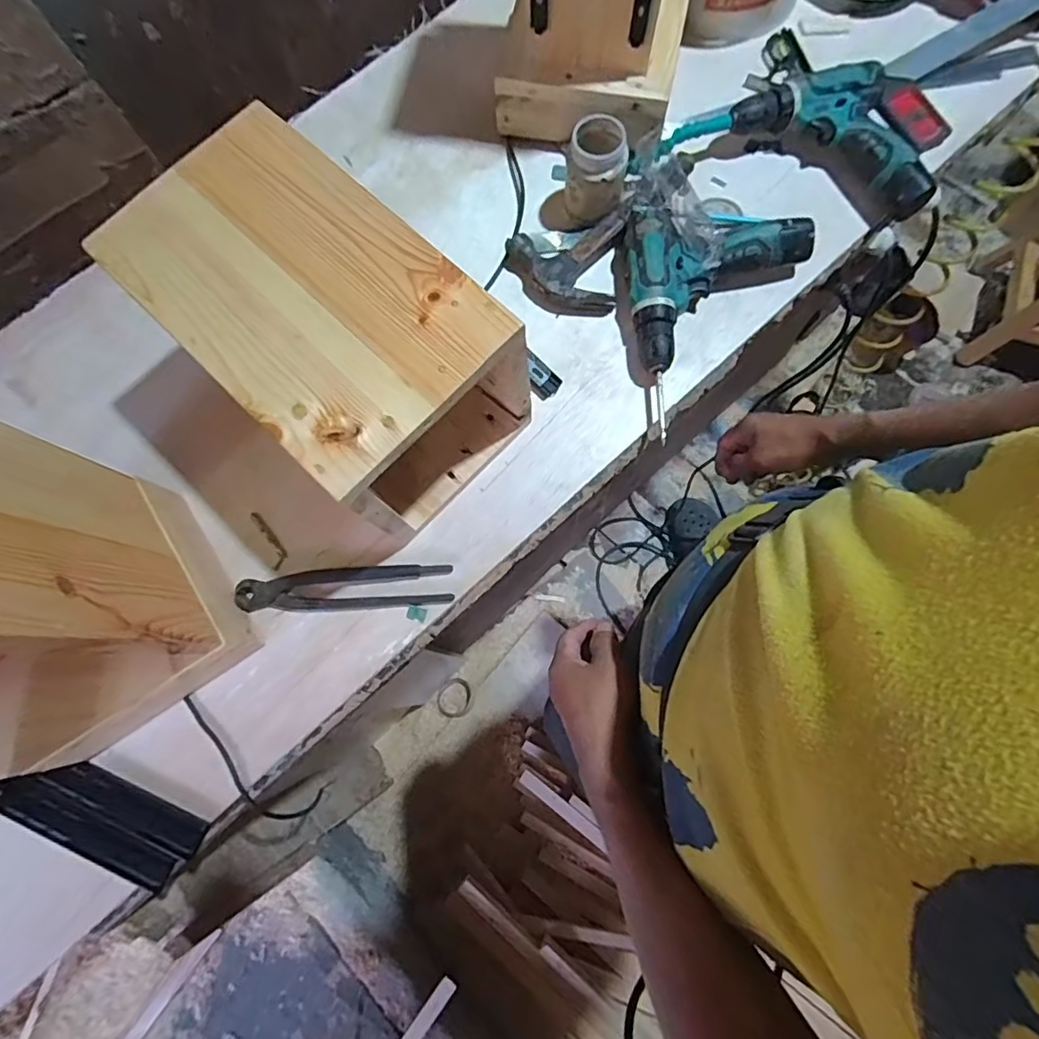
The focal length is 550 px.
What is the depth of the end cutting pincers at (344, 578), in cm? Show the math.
Edge pixels: (236, 586), (450, 573)
Actual span ≈ 22.2 cm
Span in pixels = √((450 - 236)² + (586 - 573)²) = 214 px
Depth = focal length · actual span / span in pixels = 550 · 22.2 / 214 = 57.1 cm
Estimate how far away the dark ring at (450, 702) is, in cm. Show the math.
Edge pixels: (456, 676), (456, 719)
Actual span ≈ 9.9 cm
Span in pixels = 719 - 676 = 43 px
Depth = focal length · actual span / span in pixels = 550 · 9.9 / 43 = 126.6 cm
